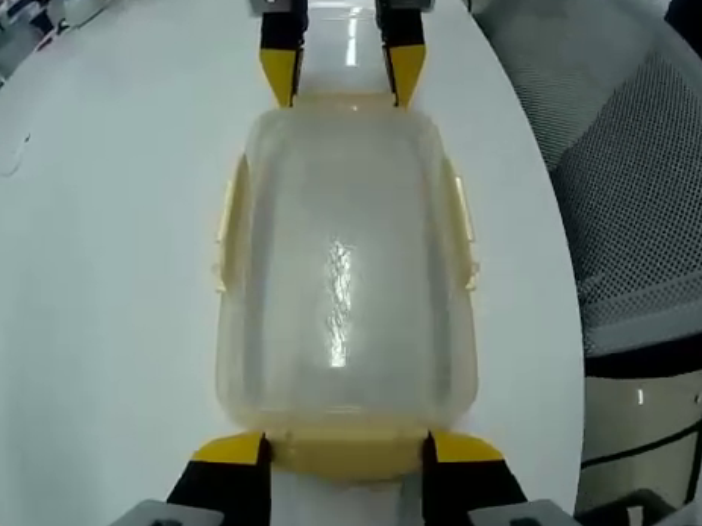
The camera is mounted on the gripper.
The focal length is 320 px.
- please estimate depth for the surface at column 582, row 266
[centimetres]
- 19.4 centimeters
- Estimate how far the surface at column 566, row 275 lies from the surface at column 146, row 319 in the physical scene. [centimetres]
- 27.1 centimeters
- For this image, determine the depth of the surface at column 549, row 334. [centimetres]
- 16.6 centimeters
